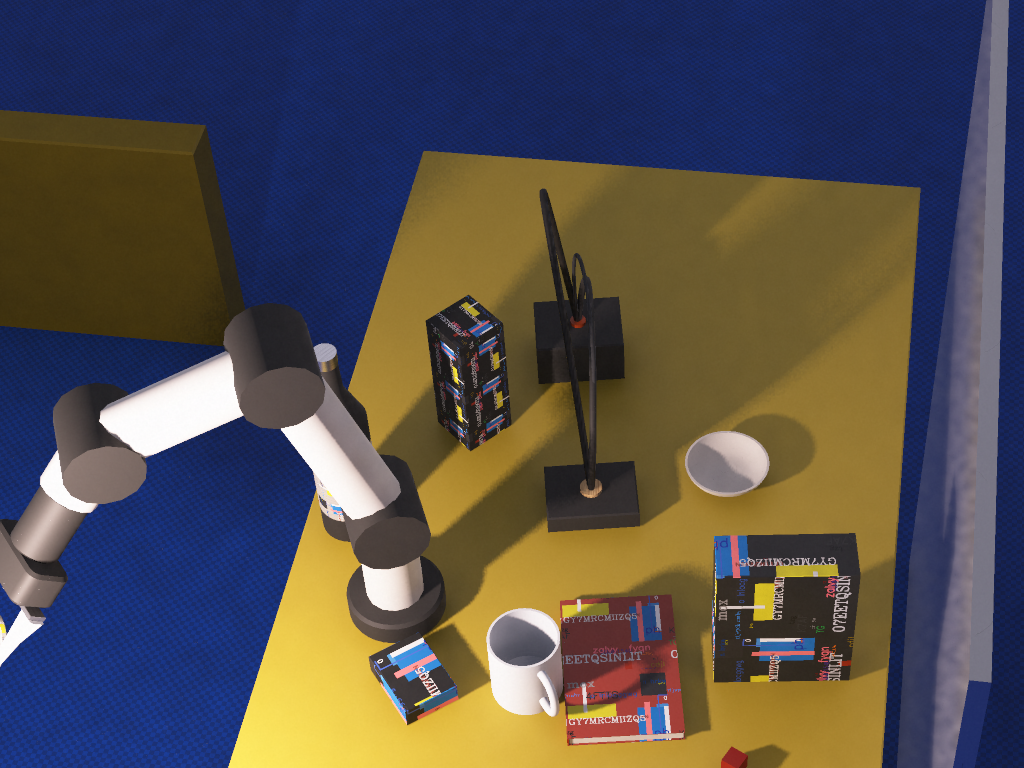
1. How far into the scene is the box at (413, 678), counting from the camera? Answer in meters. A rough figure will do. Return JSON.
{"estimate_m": 2.4}
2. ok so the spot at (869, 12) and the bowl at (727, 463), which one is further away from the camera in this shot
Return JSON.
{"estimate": "spot at (869, 12)"}
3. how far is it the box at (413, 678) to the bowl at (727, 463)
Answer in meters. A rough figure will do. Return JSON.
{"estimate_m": 0.5}
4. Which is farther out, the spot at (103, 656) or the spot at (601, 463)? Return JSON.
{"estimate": "spot at (103, 656)"}
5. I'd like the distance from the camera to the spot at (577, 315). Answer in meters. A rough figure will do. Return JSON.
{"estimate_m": 2.7}
